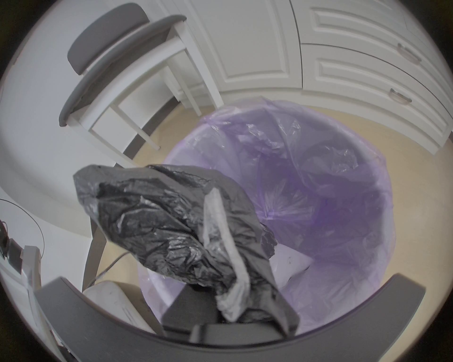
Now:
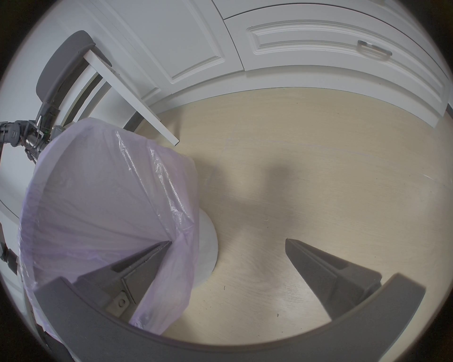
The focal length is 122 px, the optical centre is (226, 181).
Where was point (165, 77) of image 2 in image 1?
[220, 74]
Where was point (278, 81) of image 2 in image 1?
[326, 103]
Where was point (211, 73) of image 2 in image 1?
[272, 83]
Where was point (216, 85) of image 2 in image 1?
[271, 94]
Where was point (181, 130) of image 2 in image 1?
hidden
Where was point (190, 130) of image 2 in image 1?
hidden
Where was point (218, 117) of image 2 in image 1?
hidden
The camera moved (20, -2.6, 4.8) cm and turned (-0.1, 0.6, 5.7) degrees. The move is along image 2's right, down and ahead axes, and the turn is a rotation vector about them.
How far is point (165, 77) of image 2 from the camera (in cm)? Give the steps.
In image 1: (220, 74)
Lens distortion: too large to triangulate
Depth by eye ~ 42.5 cm
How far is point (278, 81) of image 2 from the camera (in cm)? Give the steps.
In image 1: (326, 103)
Lens distortion: too large to triangulate
Depth by eye ~ 31.6 cm
